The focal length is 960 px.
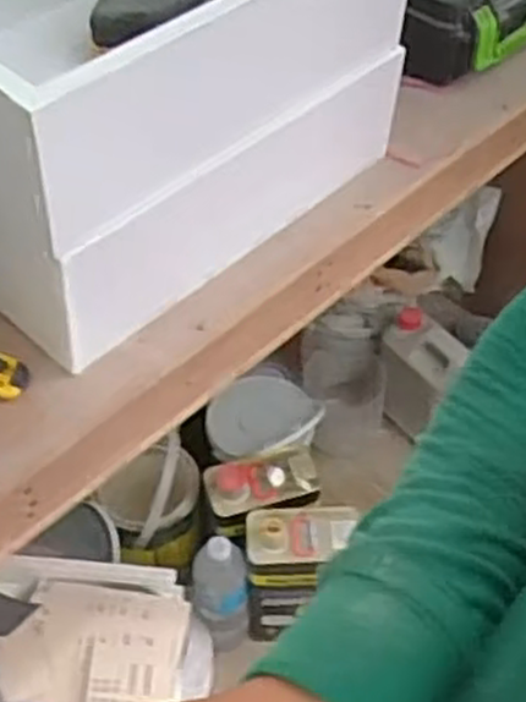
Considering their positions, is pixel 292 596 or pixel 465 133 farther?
pixel 292 596

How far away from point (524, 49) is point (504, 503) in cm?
103.4

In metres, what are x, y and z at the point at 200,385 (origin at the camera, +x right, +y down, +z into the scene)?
(-0.062, 0.034, 0.975)

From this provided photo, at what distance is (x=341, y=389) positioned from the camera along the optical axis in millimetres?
1939

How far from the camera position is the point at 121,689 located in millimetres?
1264

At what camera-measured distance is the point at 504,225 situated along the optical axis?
73.05 inches

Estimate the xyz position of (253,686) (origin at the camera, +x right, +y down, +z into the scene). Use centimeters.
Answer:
(-0.2, 10.4, 30.6)

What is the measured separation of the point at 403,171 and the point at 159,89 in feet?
1.33

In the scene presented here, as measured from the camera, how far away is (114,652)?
128.4 cm

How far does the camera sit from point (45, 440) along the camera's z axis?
86.2 cm

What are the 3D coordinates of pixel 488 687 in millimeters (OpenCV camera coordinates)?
(70, 103, 298)

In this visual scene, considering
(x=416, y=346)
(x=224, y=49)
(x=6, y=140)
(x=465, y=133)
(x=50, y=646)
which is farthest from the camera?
(x=416, y=346)

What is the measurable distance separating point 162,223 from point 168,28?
202mm

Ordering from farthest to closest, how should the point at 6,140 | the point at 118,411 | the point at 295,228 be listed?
the point at 295,228, the point at 118,411, the point at 6,140

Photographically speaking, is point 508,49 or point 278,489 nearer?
point 508,49

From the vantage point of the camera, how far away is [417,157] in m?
1.11

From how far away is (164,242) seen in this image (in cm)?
90.5

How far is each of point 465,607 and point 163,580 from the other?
1.14 m

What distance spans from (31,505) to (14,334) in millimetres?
164

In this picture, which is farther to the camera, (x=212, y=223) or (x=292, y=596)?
(x=292, y=596)

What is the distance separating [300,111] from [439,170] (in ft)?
0.81

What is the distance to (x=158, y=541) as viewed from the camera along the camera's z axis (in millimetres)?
1527

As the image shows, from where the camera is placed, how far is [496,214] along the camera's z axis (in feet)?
5.92
